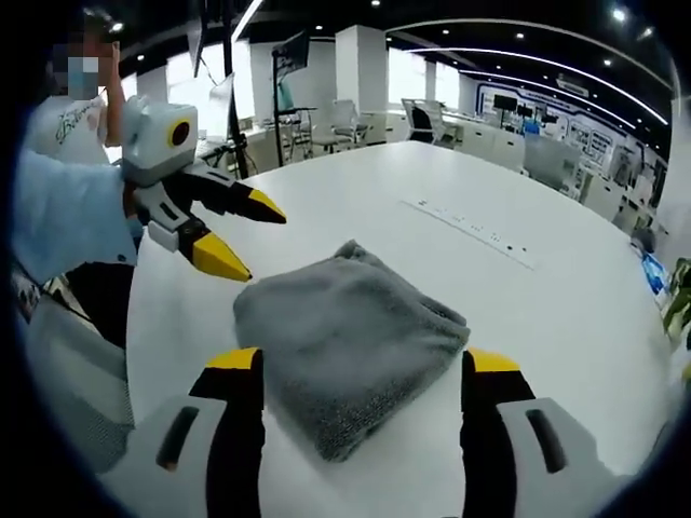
Can you tell if the towel at pixel (346, 329) is more than 0.4 m away from the camera? True or false?
false

The spot at (451, 146) from the towel at pixel (346, 329), distance (meters)?
3.014 m

Quick one: how much further out is the spot at (338, 189) than the spot at (370, 341) (meters)?
0.353 m

For this image, determine the depth of the spot at (283, 355). In meters, please.
0.154 m

